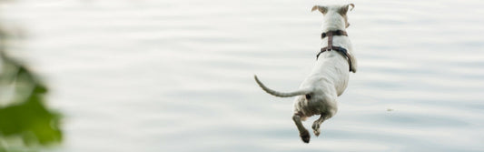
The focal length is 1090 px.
Identify the one closer to the camera: the spot at (19, 67) or the black harness at (334, 46).
The spot at (19, 67)
Please estimate how far the spot at (335, 83) lies from the black harness at (334, 46).
0.19 m
does the spot at (335, 83) exceed 2.6 m in distance from the camera
Yes
